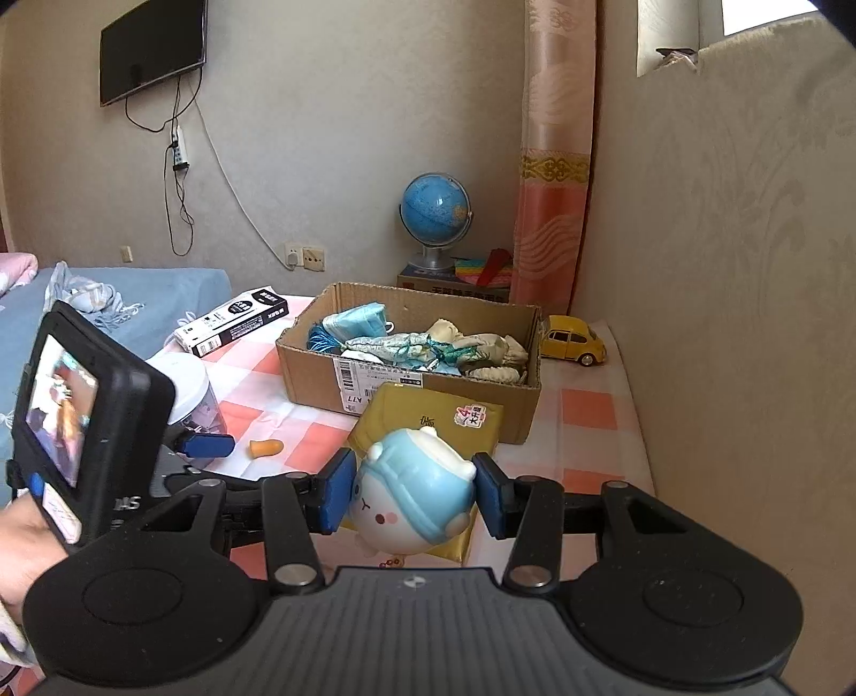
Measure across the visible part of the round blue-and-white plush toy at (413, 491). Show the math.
Real span ≈ 4.4 cm
Opposite edges: (401, 555), (427, 427)
Span in pixels = √((427 − 401)² + (555 − 427)²) = 131 px
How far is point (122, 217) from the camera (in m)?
1.51
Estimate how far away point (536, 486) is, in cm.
9.3
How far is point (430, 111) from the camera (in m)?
1.04
